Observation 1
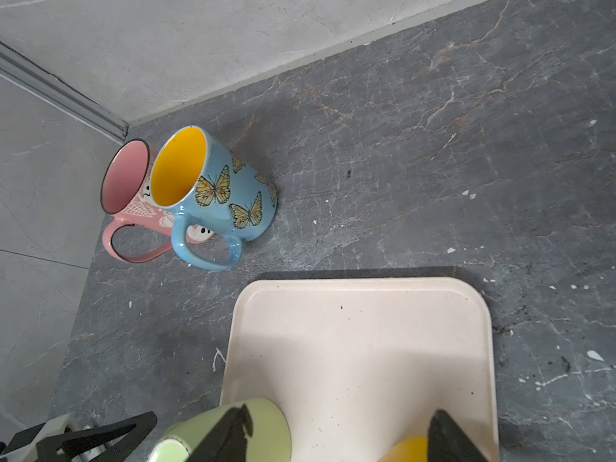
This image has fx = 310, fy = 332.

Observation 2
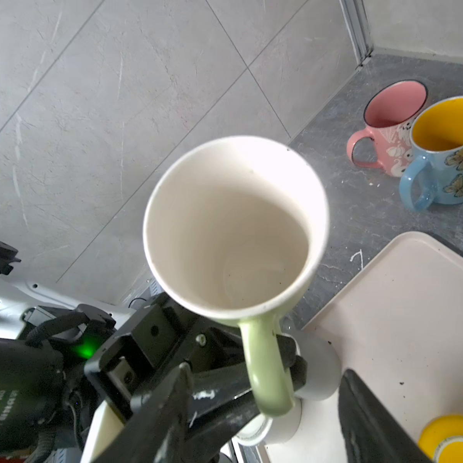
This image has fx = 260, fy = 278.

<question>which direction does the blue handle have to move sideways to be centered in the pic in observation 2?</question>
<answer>Left</answer>
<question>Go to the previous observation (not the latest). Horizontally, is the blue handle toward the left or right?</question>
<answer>Left</answer>
